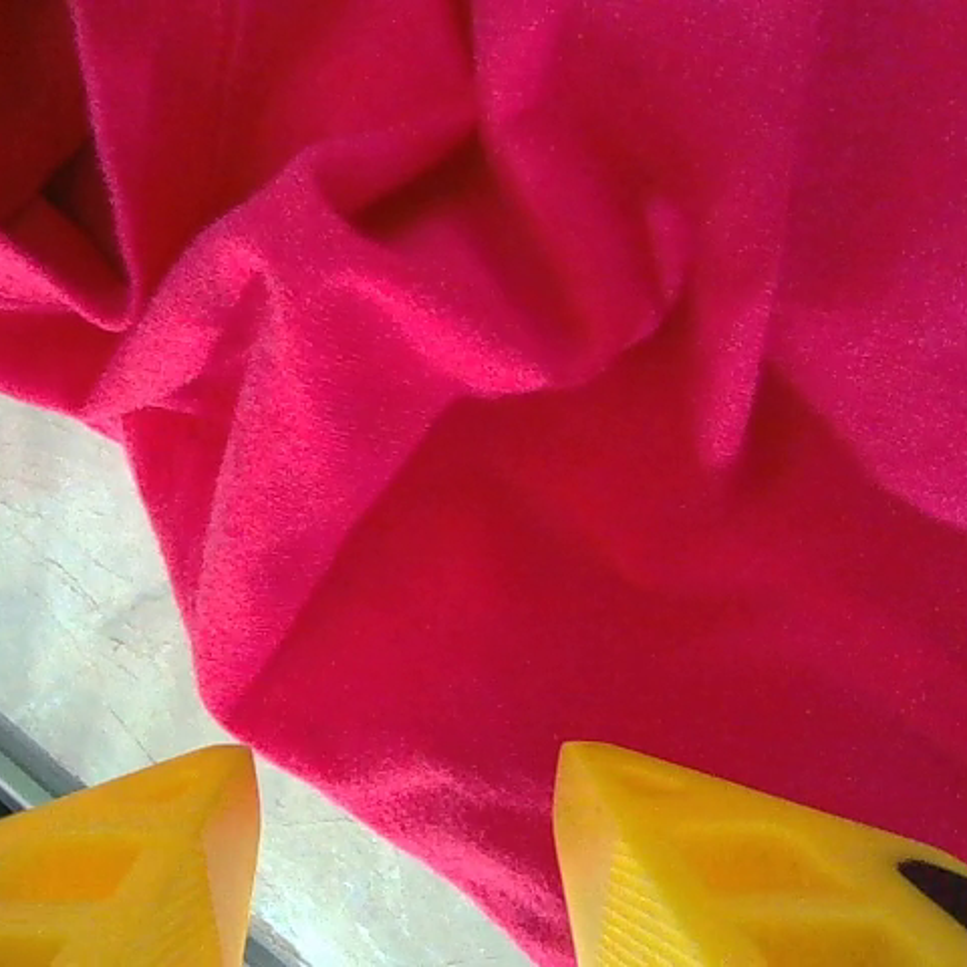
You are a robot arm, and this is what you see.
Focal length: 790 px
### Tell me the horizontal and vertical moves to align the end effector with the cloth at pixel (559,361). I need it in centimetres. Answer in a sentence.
The horizontal and vertical correction to target the cloth at pixel (559,361) is 2.6 centimeters right and 3.4 centimeters up.

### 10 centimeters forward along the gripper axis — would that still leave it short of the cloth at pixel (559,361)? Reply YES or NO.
NO.

